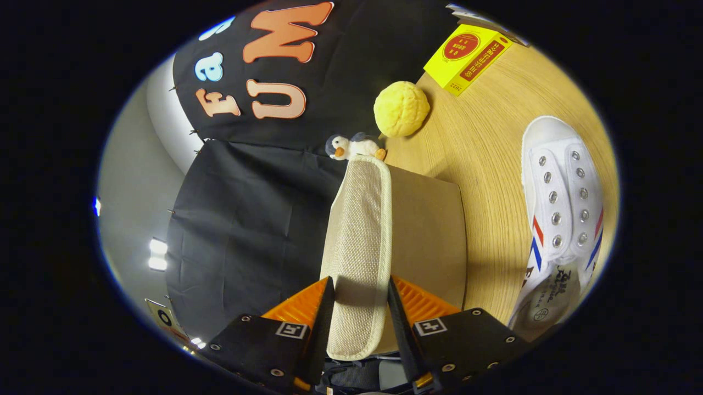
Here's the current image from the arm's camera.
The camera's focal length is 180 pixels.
### how far away is the box seen at column 428, row 235 from the yellow ball seen at column 402, row 108
A: 12 cm
B: 32 cm
C: 51 cm
D: 20 cm
B

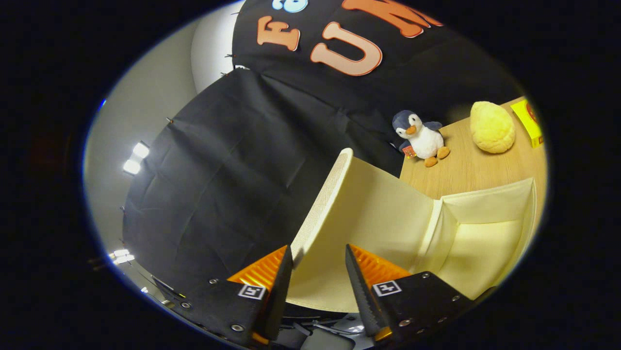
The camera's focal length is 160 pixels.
### how far away is the plush penguin seen at column 419, row 138 from the black cloth wall seen at column 233, row 170
A: 83 cm
B: 147 cm
A

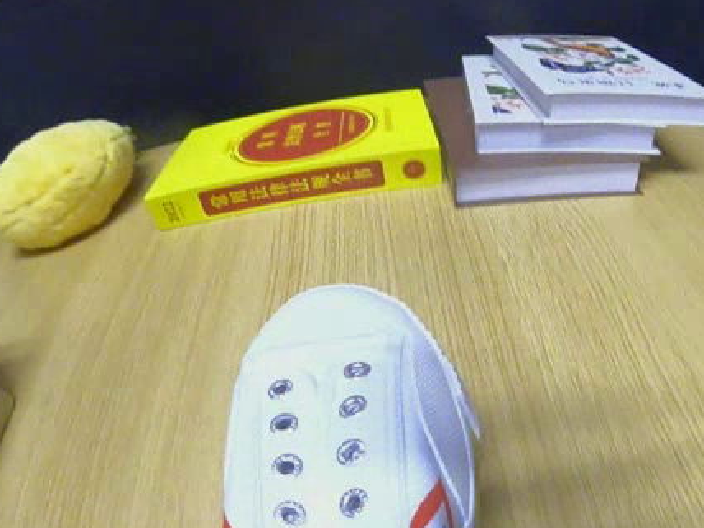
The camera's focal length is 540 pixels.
### how far away is the yellow book seen at column 295, row 157 from the wooden table seen at column 686, row 415
A: 76 cm
B: 19 cm
C: 152 cm
D: 38 cm
D

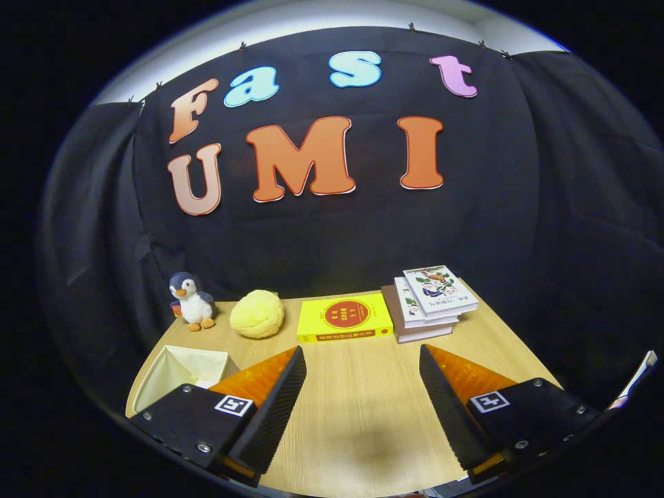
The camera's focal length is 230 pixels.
### how far away is the toy penguin seen at column 191, row 301 from the table seen at column 360, row 408
A: 34 cm
B: 120 cm
C: 63 cm
D: 18 cm
C

